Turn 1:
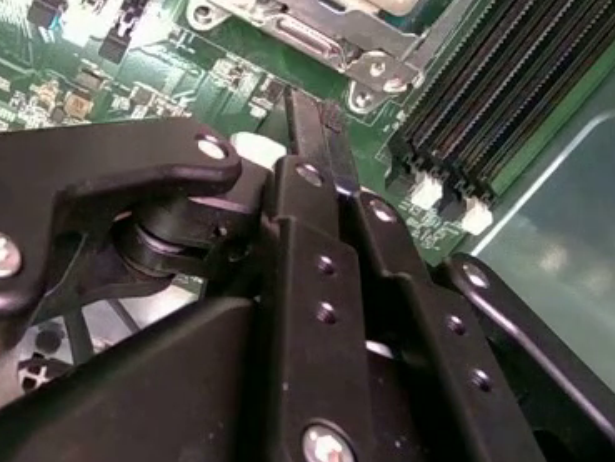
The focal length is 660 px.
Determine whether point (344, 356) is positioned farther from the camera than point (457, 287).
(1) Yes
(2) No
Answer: 2
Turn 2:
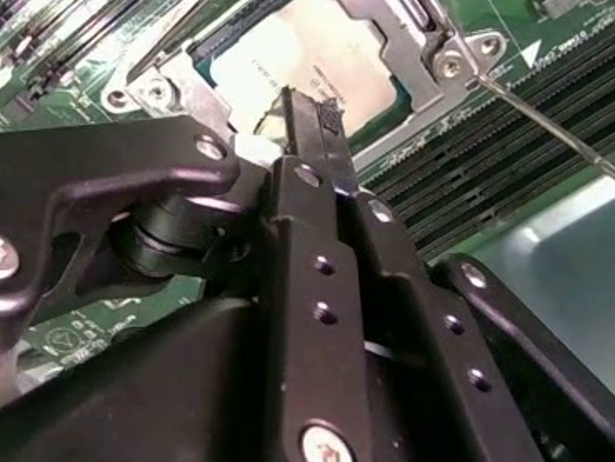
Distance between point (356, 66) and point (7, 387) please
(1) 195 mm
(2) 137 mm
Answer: 2
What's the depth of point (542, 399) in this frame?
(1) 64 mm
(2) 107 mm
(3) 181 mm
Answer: 2
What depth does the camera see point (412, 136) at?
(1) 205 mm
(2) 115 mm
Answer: 1
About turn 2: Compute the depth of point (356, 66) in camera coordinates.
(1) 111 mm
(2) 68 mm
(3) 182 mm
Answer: 3
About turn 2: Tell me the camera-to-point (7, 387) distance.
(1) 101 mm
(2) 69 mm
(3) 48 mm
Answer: 2
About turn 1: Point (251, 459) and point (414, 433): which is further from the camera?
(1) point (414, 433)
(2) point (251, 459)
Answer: 1
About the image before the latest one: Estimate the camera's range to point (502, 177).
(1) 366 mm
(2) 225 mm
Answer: 2
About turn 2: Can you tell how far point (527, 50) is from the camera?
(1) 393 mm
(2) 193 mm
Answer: 2
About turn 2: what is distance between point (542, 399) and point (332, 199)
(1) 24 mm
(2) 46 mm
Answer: 2
